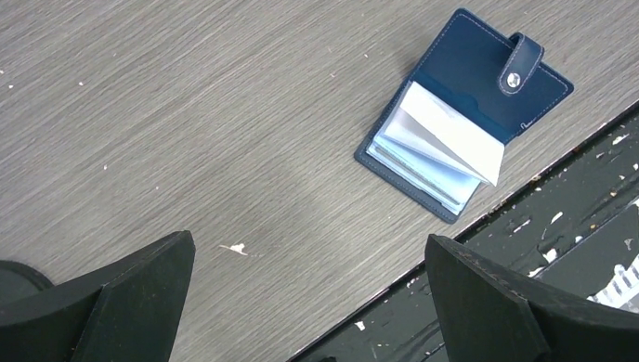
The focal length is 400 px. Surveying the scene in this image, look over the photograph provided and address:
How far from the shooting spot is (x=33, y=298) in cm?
8.4

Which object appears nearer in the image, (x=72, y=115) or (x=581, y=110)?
(x=72, y=115)

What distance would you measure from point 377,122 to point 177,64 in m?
0.175

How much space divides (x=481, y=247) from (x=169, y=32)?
0.323 meters

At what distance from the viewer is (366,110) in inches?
13.62

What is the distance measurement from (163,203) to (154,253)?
0.227 meters

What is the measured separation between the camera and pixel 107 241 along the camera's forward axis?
322mm

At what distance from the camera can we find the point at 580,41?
0.366m

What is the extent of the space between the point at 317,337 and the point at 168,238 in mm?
231

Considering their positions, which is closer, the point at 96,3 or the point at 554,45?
the point at 96,3

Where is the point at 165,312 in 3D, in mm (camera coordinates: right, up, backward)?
(-47, -40, -120)

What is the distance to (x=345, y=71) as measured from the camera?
0.347 metres

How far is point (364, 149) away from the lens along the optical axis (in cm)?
33.8

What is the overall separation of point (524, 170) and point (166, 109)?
0.312 meters

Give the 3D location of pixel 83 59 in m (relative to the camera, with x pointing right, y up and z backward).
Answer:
(-0.196, 0.101, -0.331)

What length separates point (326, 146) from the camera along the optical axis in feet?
1.119

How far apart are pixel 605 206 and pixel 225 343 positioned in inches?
13.84

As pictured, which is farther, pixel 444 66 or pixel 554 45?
pixel 554 45

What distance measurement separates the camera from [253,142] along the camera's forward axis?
337 mm

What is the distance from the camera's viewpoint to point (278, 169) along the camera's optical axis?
33.7 cm

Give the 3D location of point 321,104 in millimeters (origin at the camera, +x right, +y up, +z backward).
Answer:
(2, 65, -344)
